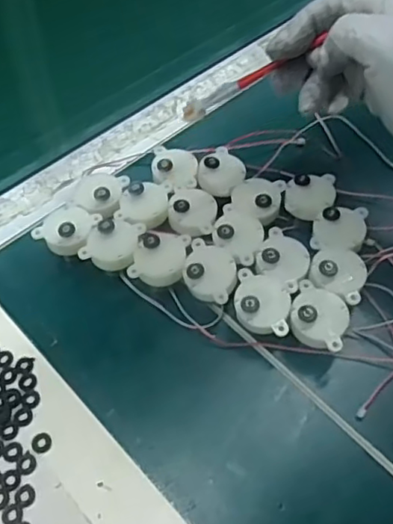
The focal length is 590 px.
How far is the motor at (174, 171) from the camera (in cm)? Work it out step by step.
Edges: (151, 168), (197, 168)
Physical size ≈ 3.3 cm
Size in pixels = 197 - 151 = 46 px
Depth = focal length × physical size / size in pixels = 590 × 3.3 / 46 = 42.3 cm
